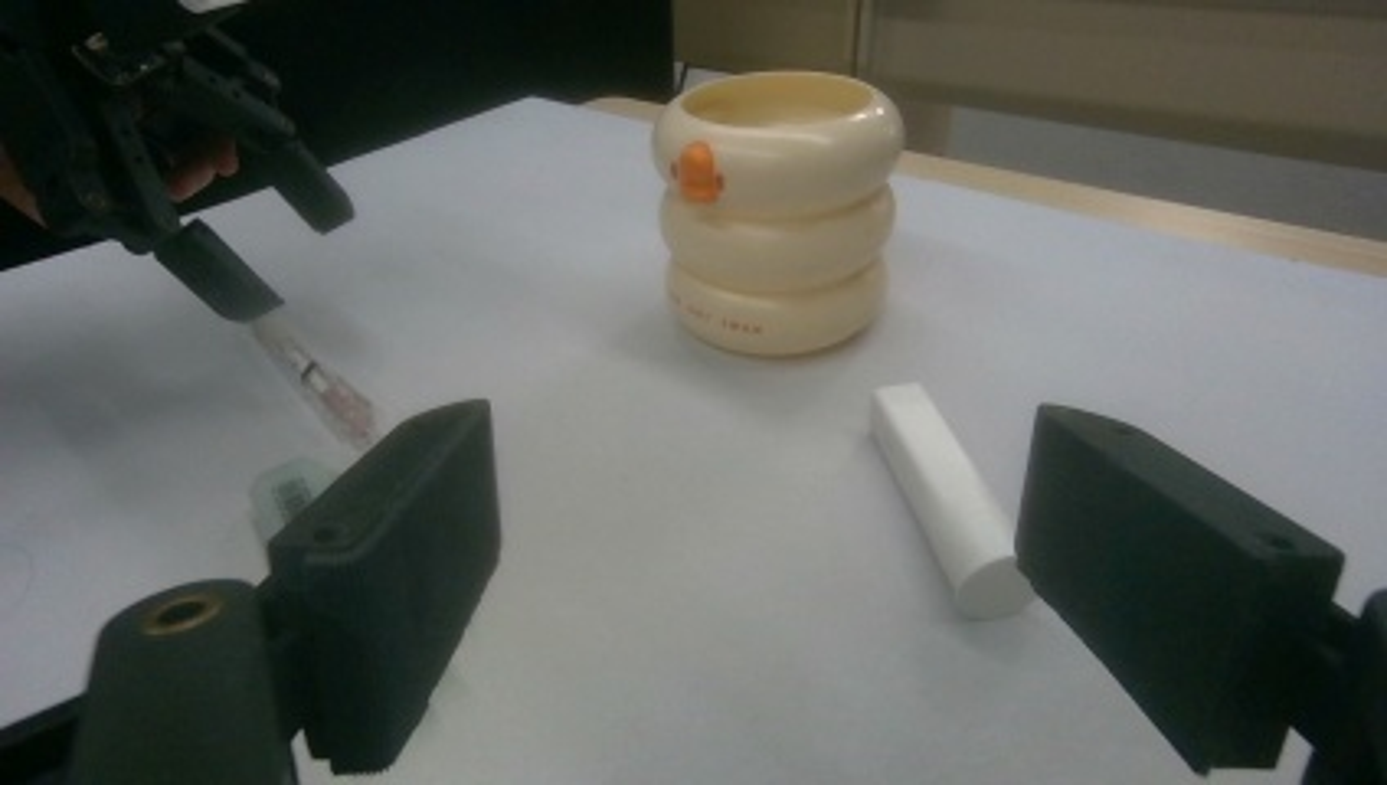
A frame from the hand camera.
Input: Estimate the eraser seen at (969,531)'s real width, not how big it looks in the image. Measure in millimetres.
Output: About 22 millimetres.
